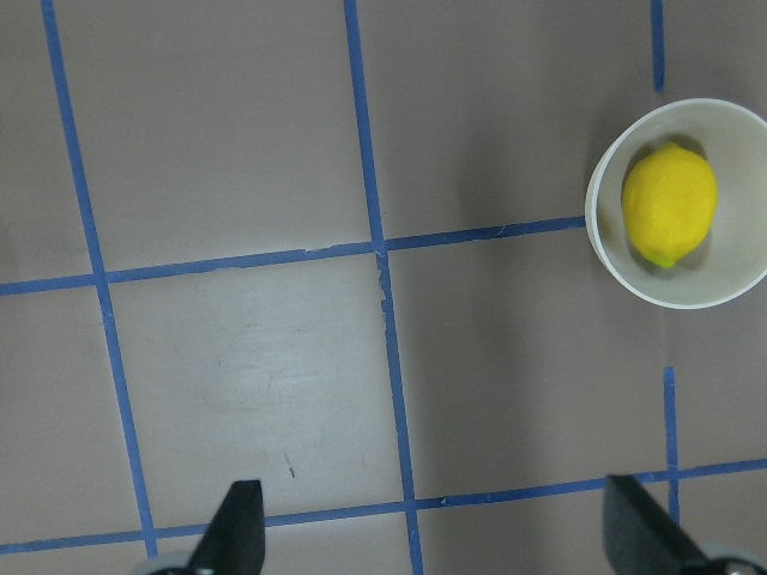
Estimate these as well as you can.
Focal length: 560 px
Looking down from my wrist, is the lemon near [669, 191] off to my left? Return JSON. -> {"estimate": false}
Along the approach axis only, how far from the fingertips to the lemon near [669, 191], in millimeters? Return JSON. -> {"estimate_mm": 263}
